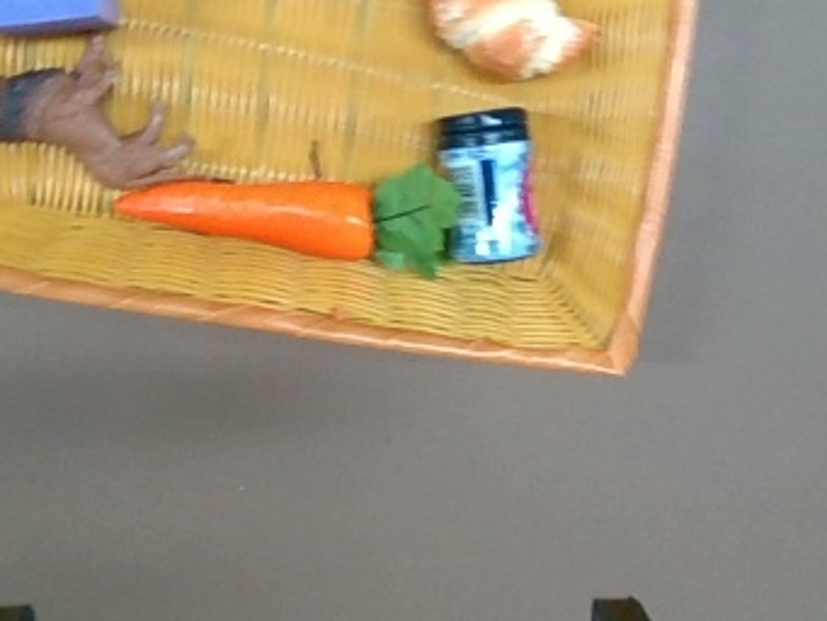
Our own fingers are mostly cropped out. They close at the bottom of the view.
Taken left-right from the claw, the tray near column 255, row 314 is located 5.1 cm to the left.
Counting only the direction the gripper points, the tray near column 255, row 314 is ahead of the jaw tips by 32.2 cm.
